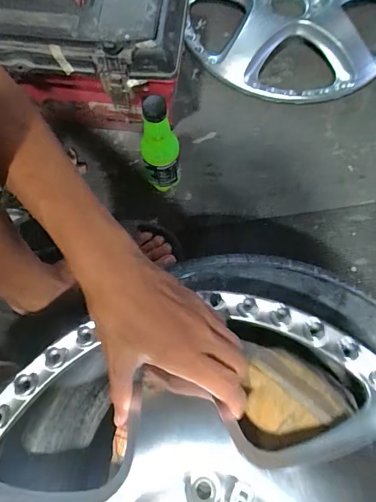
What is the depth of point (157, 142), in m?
0.52
